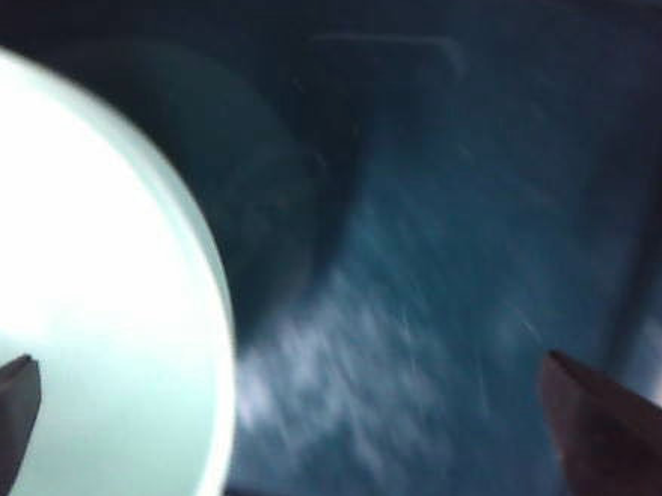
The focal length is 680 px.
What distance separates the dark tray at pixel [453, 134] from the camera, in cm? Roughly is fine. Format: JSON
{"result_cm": 16}
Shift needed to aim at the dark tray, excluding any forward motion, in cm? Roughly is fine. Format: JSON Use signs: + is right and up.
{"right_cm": 4, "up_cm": 3}
